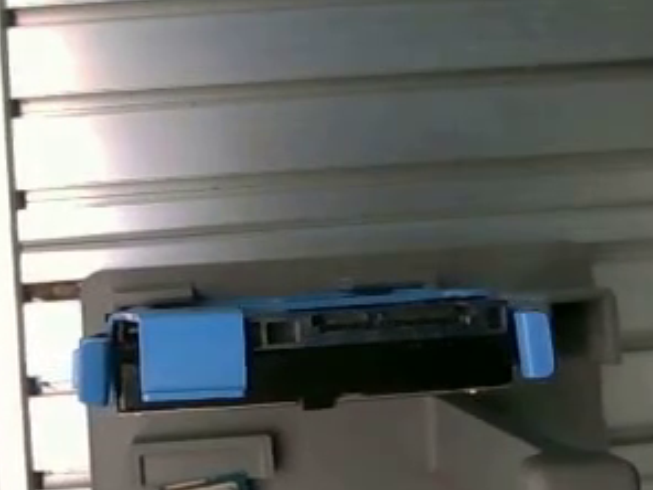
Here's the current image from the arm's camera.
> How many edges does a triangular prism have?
A triangular prism has nine edges.
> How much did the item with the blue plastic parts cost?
The photo doesn't show its price, so I can't tell.
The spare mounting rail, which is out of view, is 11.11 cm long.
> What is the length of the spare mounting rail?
The spare mounting rail is 11.11 cm long.
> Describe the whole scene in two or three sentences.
A black device with connectors along its edge and blue plastic parts around it sits in a grey plastic fixture. Behind it is a silvery metal surface with long parallel grooves, brightly lit on the left side. Part of a small green item is visible at the bottom edge.
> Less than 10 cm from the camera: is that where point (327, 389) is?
no
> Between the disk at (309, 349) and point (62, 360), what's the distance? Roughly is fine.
approximately 18 cm
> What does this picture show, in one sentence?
It shows a black hard drive in a blue caddy, resting in a grey plastic holder on a ridged metal surface.
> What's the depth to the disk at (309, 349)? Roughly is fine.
approximately 22 cm
